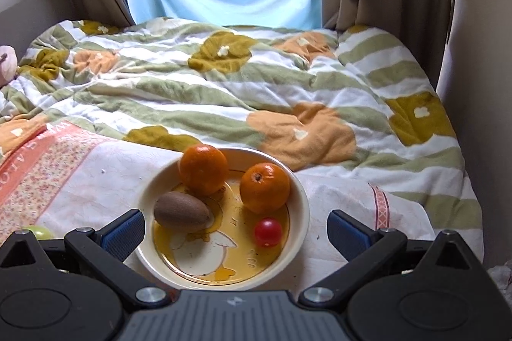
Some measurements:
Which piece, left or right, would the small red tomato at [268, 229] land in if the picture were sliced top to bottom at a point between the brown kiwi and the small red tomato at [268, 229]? right
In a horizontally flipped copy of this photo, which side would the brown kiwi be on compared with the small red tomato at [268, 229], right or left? right
